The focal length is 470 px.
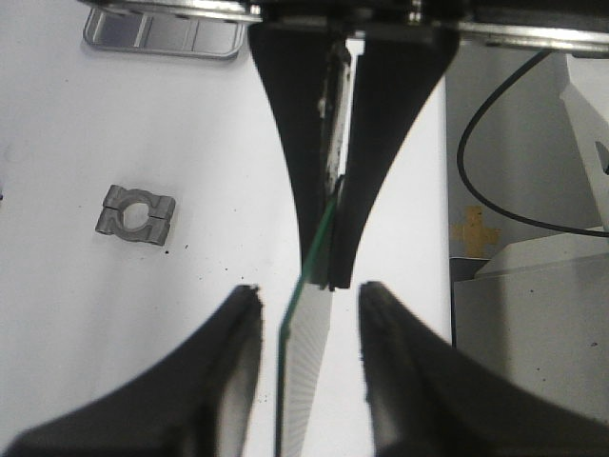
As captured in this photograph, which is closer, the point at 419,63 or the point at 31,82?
the point at 419,63

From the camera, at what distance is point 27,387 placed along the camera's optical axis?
0.32 metres

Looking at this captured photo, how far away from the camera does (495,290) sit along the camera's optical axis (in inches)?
30.88

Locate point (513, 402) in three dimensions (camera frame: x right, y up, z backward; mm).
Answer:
(30, -28, -69)

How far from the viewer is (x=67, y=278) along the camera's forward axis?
351 mm

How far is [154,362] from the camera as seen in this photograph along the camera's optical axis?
0.33 m

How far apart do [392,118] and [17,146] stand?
385mm

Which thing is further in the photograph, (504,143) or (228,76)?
(504,143)

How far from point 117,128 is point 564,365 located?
0.61 metres

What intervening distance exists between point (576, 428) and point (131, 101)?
41.3cm

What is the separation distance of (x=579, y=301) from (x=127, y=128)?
580mm

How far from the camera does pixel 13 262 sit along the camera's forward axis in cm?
35.7

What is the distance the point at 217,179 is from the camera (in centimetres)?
37.9

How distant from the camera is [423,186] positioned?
14.64 inches

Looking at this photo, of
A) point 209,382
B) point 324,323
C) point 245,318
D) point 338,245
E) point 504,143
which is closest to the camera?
point 209,382

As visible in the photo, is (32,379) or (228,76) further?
(228,76)

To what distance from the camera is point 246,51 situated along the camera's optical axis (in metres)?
0.43

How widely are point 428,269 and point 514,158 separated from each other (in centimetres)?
101.0

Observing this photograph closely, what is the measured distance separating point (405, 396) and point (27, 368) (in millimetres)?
331

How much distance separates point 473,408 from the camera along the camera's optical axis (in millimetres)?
66

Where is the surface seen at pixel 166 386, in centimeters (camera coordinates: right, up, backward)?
(-2.2, -2.8, -7.4)

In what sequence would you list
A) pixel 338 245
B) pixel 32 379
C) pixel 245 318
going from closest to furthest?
pixel 245 318 → pixel 338 245 → pixel 32 379

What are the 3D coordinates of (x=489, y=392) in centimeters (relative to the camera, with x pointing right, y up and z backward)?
(2.8, -2.8, -7.1)
